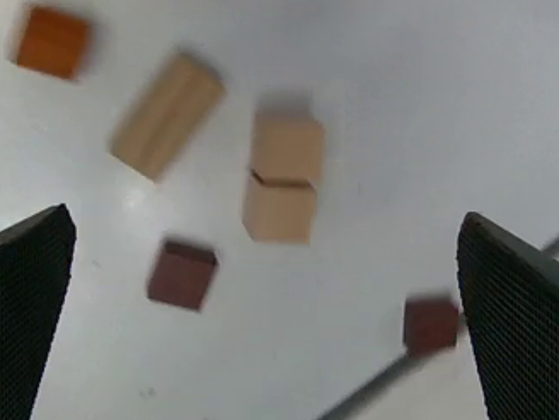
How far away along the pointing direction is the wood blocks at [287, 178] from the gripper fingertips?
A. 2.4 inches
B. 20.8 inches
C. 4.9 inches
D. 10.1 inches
C
